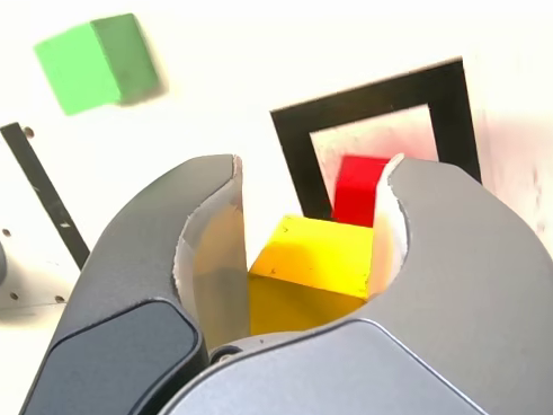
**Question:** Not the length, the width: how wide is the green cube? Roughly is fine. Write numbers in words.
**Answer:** four centimetres

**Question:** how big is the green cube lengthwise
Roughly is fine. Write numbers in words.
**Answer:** five centimetres

